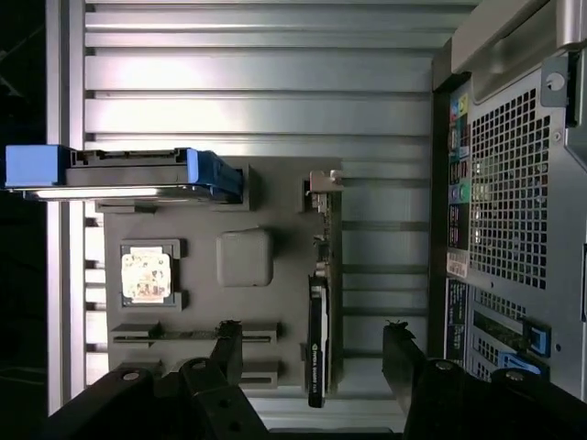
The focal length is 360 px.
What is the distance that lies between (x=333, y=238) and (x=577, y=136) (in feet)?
0.490

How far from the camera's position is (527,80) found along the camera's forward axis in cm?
20.3

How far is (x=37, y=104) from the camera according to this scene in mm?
1171

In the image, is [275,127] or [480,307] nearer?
[480,307]

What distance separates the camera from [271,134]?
0.331 m

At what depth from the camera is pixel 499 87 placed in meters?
0.235

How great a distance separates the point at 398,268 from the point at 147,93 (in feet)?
0.930

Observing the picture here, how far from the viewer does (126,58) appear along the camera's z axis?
33.4cm

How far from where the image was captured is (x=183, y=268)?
330 mm

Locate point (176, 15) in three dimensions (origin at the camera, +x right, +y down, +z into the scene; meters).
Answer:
(-0.107, -0.194, 0.331)

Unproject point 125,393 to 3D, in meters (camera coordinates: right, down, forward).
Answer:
(-0.040, 0.041, 0.086)

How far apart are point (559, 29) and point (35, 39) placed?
1.499 metres

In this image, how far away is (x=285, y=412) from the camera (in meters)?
0.338

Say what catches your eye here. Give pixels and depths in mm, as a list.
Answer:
- gpu (322, 302): 252 mm
- raised grey block (245, 258): 188 mm

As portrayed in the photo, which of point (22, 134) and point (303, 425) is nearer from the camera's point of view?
point (303, 425)

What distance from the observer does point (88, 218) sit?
1.116 ft

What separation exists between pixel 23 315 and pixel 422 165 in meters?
1.384

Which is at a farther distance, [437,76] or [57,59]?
[57,59]
